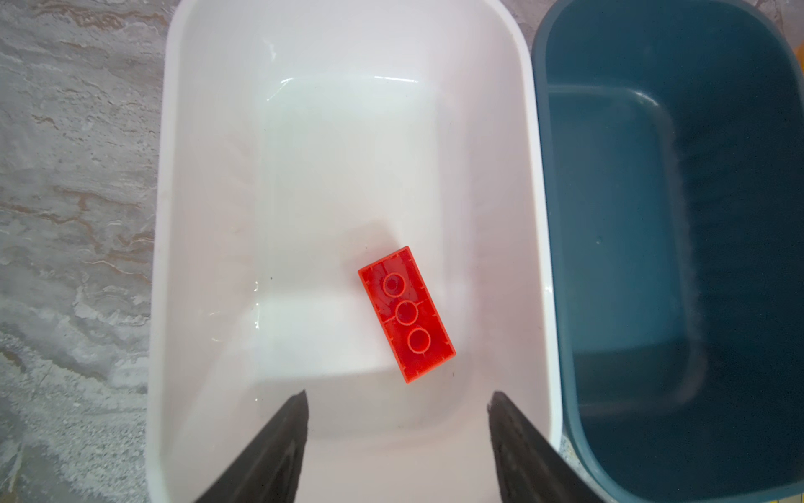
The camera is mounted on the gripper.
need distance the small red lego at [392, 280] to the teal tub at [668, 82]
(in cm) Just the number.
23.7
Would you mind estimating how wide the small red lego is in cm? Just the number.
3.1
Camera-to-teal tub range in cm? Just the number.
20.1
